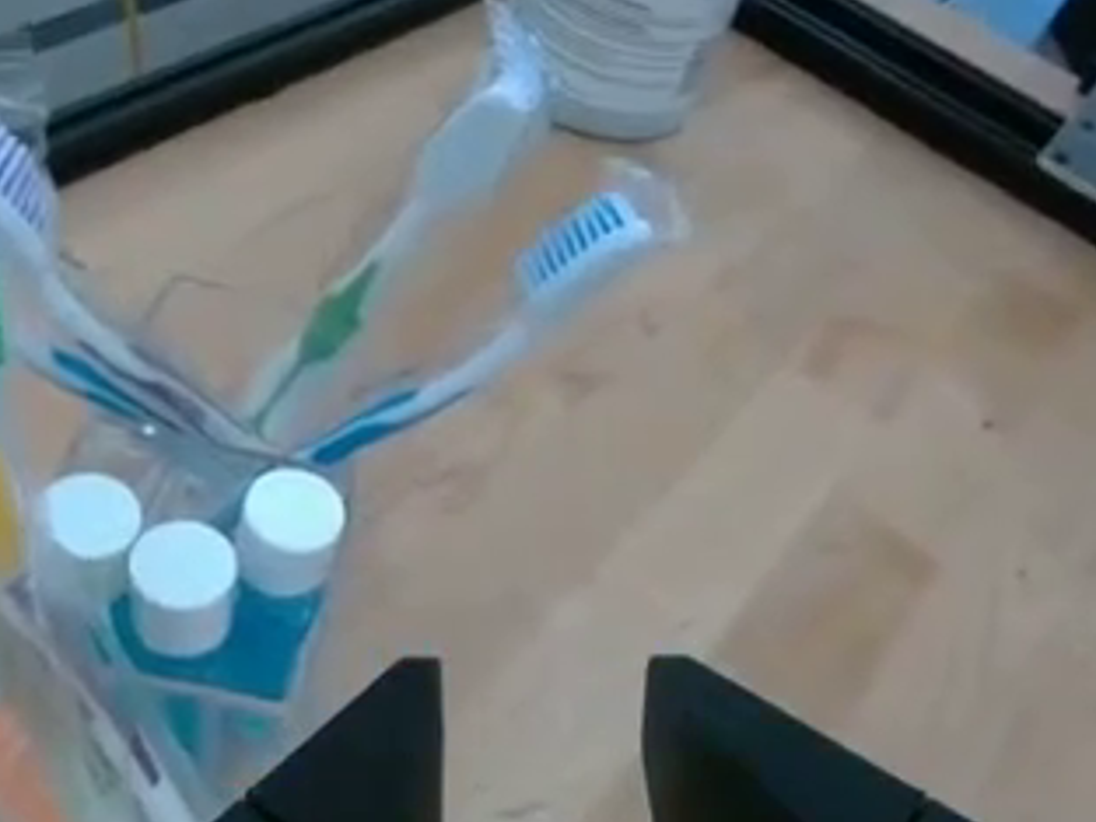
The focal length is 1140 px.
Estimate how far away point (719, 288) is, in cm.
49.2
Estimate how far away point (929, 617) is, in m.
0.402
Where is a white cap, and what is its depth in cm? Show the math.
Position in the image: (295, 505)
Opposite edges: (266, 593), (306, 474)
Span in the image = √((306 - 266)² + (593 - 474)²) = 126 px
True span ≈ 2.8 cm
Depth = focal length · true span / span in the image = 1140 · 2.8 / 126 = 25.3 cm
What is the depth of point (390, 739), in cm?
8.5
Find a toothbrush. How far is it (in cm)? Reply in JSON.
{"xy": [607, 236], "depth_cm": 22.0}
